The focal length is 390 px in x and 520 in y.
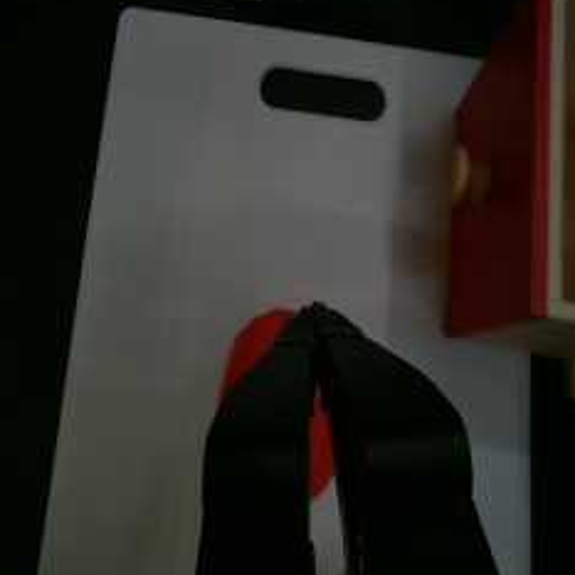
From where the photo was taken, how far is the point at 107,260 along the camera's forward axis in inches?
10.15

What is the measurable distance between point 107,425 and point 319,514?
0.14 meters

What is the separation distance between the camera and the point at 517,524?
0.23 m

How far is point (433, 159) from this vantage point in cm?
27.0

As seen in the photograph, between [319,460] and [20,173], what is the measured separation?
0.828 ft

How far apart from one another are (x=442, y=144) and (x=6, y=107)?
1.040 ft

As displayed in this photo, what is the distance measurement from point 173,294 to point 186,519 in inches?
4.10

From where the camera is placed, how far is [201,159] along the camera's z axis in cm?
26.8

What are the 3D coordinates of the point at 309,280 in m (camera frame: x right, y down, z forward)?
(0.015, -0.004, 0.255)

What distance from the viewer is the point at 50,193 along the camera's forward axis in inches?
10.59

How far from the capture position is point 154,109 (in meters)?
0.27

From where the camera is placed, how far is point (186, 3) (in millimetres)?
289

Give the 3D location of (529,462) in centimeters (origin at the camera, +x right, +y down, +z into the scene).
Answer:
(15.2, 8.2, 23.9)

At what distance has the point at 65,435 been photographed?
241 millimetres

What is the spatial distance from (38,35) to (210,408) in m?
0.25

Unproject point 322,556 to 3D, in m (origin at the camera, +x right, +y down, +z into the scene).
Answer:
(0.021, 0.120, 0.230)

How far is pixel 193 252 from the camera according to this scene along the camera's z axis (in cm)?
25.8
